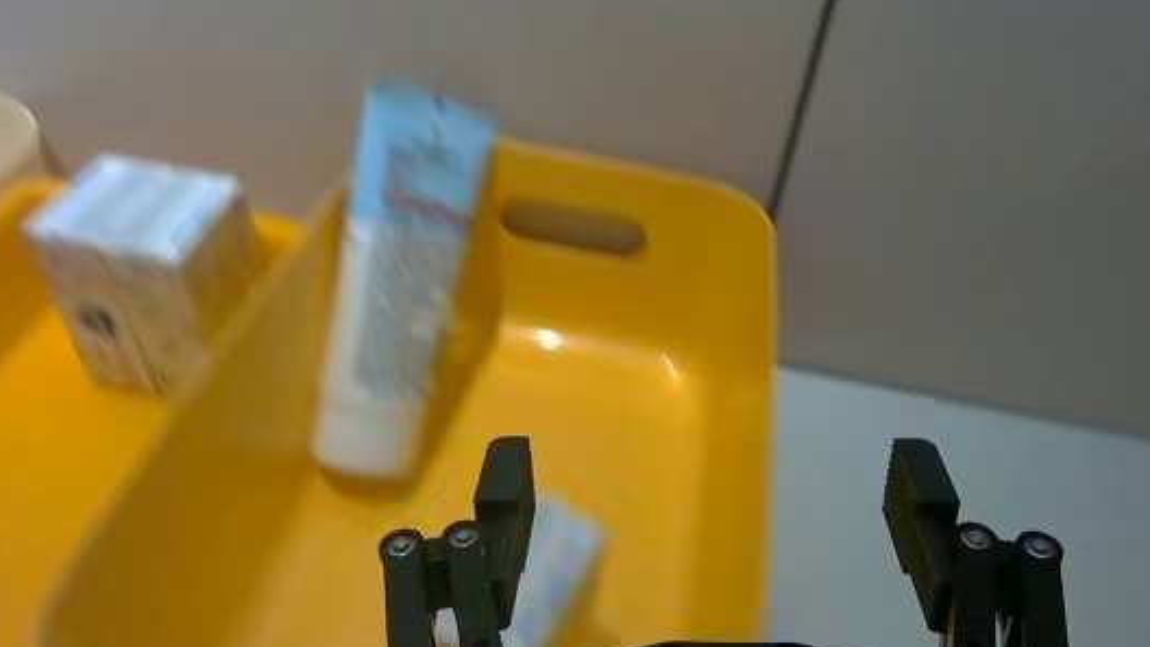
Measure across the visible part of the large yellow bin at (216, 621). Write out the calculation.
Real size ≈ 27.6 cm
Opposite edges: (41, 643), (774, 313)
Size in the image = √((774 - 41)² + (643 - 313)²) = 804 px
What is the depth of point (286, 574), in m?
0.368
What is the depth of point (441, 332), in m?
0.402
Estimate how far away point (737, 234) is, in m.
0.439
